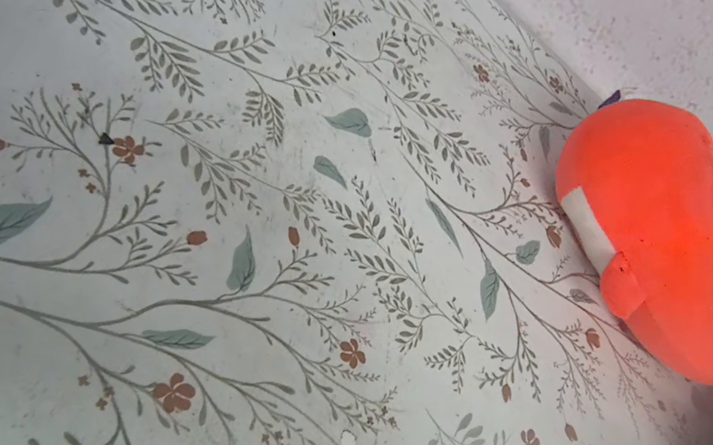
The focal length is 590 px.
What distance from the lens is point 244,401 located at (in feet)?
0.844

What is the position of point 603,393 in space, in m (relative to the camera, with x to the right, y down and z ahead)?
(0.163, 0.106, 0.370)

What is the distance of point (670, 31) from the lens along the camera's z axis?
0.507 m

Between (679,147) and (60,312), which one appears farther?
(679,147)

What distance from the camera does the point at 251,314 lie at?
10.83 inches

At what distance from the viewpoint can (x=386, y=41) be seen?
394 mm

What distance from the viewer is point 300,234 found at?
1.000ft

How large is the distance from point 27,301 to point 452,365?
20.0cm

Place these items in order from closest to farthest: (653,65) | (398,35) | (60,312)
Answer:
1. (60,312)
2. (398,35)
3. (653,65)

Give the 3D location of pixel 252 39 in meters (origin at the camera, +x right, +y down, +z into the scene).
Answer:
(-0.054, -0.091, 0.340)

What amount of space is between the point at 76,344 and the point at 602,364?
12.29 inches

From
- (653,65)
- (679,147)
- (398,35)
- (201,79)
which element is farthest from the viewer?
(653,65)

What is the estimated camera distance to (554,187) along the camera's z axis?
42.6 centimetres

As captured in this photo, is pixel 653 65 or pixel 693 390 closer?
pixel 693 390

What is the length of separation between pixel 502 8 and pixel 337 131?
220mm

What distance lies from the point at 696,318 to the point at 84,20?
0.372 metres

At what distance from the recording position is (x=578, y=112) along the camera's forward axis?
48.4 centimetres

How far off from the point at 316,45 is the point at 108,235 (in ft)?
0.542

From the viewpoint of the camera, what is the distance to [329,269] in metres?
0.304

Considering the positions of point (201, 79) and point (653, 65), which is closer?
point (201, 79)

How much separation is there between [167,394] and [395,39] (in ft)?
0.840

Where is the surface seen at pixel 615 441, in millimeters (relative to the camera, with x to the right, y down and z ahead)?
(167, 133, 358)

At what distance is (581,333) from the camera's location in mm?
381
